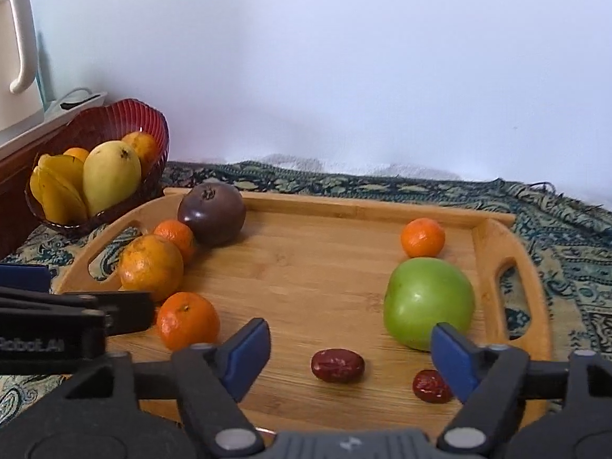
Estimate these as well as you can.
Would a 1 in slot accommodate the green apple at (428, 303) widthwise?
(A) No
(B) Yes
(A)

